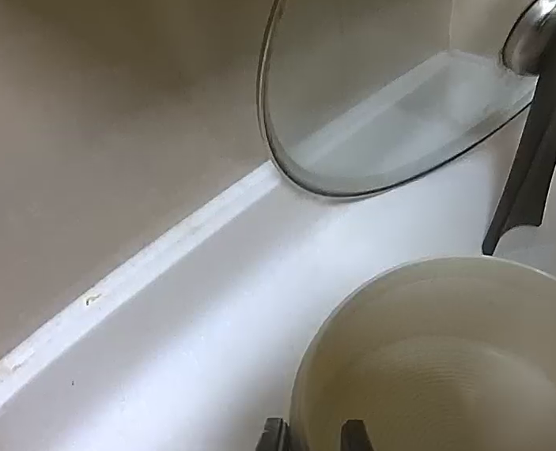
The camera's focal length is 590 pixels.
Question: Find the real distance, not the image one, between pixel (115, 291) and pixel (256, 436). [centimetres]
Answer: The segment joining pixel (115, 291) and pixel (256, 436) has a length of 9.4 centimetres.

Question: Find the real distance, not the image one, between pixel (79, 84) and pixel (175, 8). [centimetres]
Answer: The segment joining pixel (79, 84) and pixel (175, 8) has a length of 5.4 centimetres.

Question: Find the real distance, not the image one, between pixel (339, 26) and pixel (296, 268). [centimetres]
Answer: The segment joining pixel (339, 26) and pixel (296, 268) has a length of 14.7 centimetres.

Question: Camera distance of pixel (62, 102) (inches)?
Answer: From where the picture was taken, pixel (62, 102) is about 8.1 inches away.

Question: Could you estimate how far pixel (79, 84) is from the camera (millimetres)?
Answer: Looking through the camera, pixel (79, 84) is about 210 millimetres away.

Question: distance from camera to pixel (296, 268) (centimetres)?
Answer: The z-distance from the camera to pixel (296, 268) is 35.2 centimetres.

